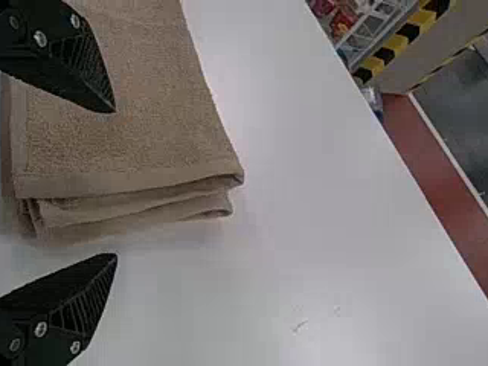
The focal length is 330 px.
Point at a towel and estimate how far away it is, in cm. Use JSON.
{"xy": [130, 170], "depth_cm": 25.6}
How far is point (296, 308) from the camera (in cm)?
29.2
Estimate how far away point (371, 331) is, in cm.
32.0
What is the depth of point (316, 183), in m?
0.386
